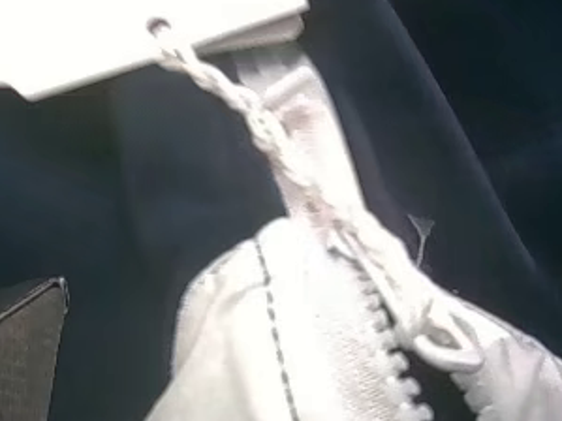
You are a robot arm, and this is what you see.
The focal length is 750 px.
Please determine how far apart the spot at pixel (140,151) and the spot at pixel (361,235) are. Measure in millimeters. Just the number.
47

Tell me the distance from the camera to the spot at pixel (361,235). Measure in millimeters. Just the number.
120

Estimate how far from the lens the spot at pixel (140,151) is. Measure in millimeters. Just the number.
139

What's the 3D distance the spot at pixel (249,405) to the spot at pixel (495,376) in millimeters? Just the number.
37

